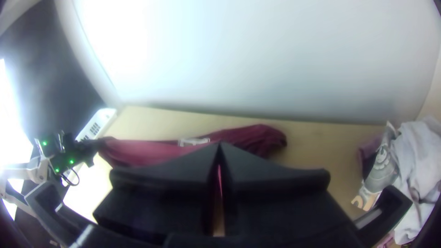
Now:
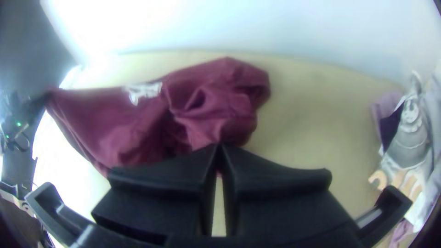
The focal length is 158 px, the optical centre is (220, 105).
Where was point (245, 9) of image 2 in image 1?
[265, 80]
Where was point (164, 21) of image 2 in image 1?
[198, 84]
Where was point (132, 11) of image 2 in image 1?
[168, 71]
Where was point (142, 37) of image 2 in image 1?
[176, 93]
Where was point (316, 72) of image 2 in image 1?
[317, 129]
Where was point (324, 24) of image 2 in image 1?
[325, 85]
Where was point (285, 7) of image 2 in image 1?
[295, 77]
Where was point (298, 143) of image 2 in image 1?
hidden
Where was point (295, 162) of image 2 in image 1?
hidden
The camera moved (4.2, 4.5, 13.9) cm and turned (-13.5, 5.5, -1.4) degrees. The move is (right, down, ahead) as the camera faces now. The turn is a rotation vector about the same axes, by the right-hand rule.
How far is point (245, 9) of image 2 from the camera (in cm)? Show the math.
In image 1: (265, 80)
Lens distortion: too large to triangulate
Depth by eye ≈ 34.6 cm
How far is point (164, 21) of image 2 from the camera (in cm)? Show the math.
In image 1: (198, 84)
Lens distortion: too large to triangulate
Depth by eye ≈ 44.9 cm
